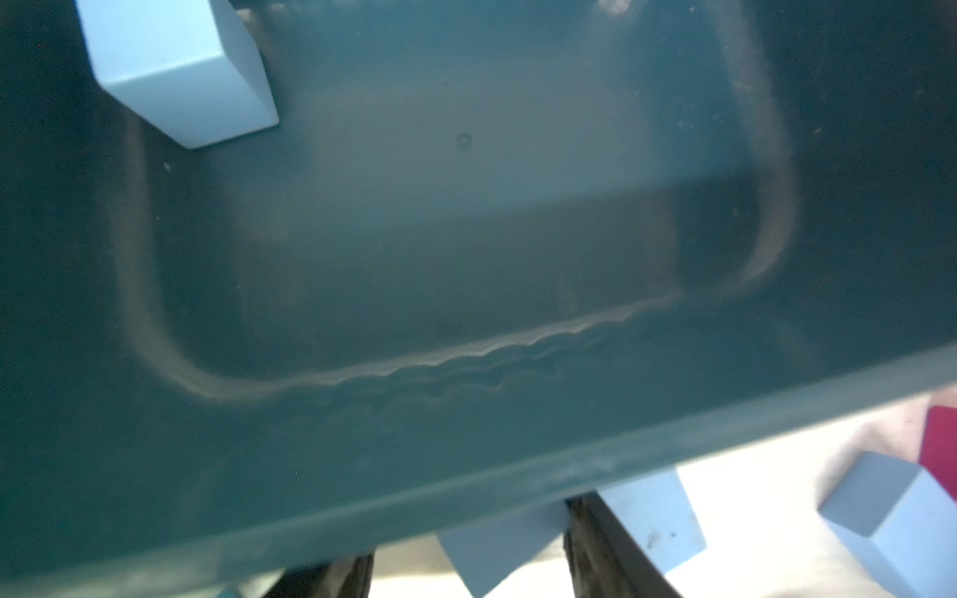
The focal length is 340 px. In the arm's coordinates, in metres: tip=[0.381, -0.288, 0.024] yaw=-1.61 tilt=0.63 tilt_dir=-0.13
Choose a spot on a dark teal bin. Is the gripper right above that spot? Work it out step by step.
Dark teal bin: at (576, 245)
Where the gripper would land: (471, 471)
Error right in the picture: about 0.035 m
Error up in the picture: about 0.068 m
Picture right, in the arm's axes = (cos(yaw), sin(yaw)) = (cos(-1.61), sin(-1.61)) = (-0.039, -0.999)
Picture up, in the arm's axes = (-sin(yaw), cos(yaw)) = (0.999, -0.039)
Move = error right * picture right + error up * picture up = 0.035 * (-0.039, -0.999) + 0.068 * (0.999, -0.039) = (0.067, -0.038) m
New position = tip + move = (0.381, -0.288) + (0.067, -0.038) = (0.448, -0.326) m
Length of the move = sqrt(0.067^2 + (-0.038)^2) = 0.077 m
Lined up (within 0.02 m)? 0.077 >= 0.02, so no
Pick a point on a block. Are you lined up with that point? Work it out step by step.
Block: at (174, 53)
Where the gripper would land: (471, 471)
Error right in the picture: about -0.075 m
Error up in the picture: about 0.101 m
Picture right, in the arm's axes = (cos(yaw), sin(yaw)) = (cos(-1.61), sin(-1.61)) = (-0.039, -0.999)
Picture up, in the arm's axes = (-sin(yaw), cos(yaw)) = (0.999, -0.039)
Move = error right * picture right + error up * picture up = -0.075 * (-0.039, -0.999) + 0.101 * (0.999, -0.039) = (0.104, 0.071) m
New position = tip + move = (0.381, -0.288) + (0.104, 0.071) = (0.485, -0.217) m
Length of the move = sqrt(0.104^2 + 0.071^2) = 0.126 m
Lined up (within 0.02 m)? 0.126 >= 0.02, so no
